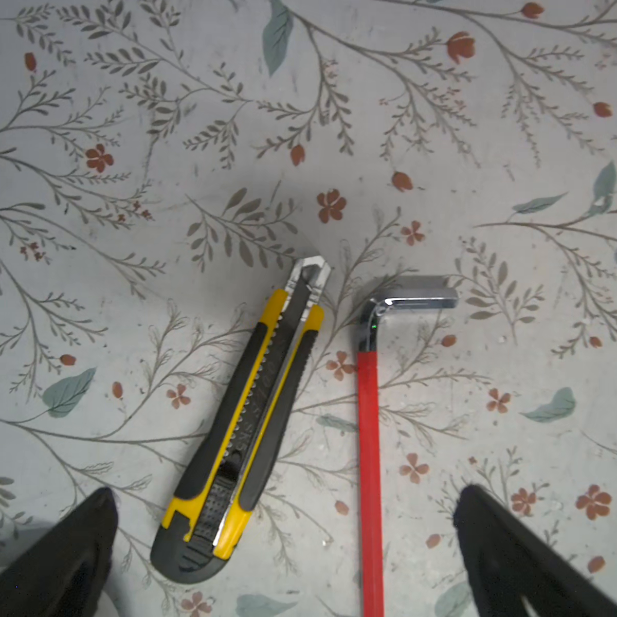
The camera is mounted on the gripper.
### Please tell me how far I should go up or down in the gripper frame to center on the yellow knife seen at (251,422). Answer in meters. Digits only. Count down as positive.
0.035

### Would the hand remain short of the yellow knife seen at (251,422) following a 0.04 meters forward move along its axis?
yes

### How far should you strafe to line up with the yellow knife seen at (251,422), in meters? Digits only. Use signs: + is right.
-0.016

